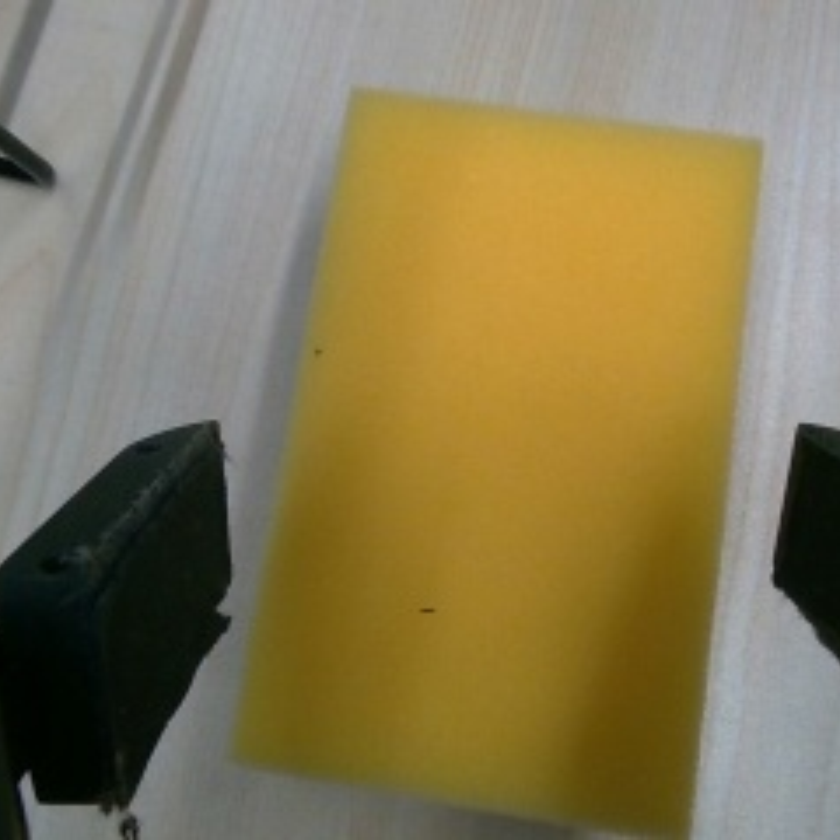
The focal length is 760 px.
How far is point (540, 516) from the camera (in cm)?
11.6
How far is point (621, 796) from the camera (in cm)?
11.1
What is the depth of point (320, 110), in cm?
16.3
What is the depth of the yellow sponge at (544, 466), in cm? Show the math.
True size ≈ 6.7 cm
Opposite edges: (292, 434), (723, 489)
Size in the image = sqrt((723 - 292)^2 + (489 - 434)^2) = 434 px
Distance from the camera = focal length * true size / size in the image = 760 * 6.7 / 434 = 11.7 cm
